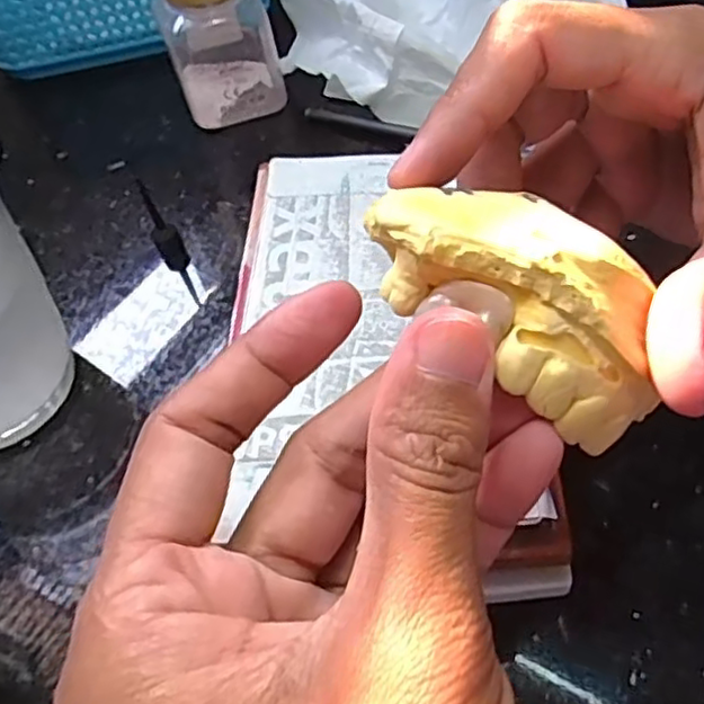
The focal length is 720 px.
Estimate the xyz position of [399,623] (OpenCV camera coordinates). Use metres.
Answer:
(0.008, 0.037, 0.107)

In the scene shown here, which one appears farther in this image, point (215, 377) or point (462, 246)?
point (215, 377)

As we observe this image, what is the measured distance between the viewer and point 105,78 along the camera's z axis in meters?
0.350

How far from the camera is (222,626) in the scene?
12.6 cm

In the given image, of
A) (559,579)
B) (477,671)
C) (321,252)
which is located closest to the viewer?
(477,671)

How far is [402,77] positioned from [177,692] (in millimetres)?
243

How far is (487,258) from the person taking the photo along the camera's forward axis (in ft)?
0.424

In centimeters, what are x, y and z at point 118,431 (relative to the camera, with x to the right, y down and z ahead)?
(-6.8, 2.2, 24.4)

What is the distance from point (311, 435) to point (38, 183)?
0.217 metres

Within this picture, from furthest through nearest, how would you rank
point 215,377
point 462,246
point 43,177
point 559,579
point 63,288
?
1. point 43,177
2. point 63,288
3. point 559,579
4. point 215,377
5. point 462,246

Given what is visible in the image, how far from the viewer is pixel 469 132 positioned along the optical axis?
146 millimetres

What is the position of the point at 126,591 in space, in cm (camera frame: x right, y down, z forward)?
(-3.4, 3.7, 13.1)

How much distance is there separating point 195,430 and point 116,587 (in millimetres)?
30

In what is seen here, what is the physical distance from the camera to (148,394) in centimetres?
25.0

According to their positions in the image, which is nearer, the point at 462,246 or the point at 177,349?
the point at 462,246

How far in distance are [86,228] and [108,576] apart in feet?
0.633

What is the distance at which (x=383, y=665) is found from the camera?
104 millimetres

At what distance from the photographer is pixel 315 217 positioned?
0.252m

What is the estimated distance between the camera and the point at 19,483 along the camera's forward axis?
0.789ft

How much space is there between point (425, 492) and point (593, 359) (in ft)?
0.133

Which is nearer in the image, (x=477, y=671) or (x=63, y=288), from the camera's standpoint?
(x=477, y=671)

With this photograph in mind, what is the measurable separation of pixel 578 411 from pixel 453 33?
0.766 ft

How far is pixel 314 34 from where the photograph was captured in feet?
1.083
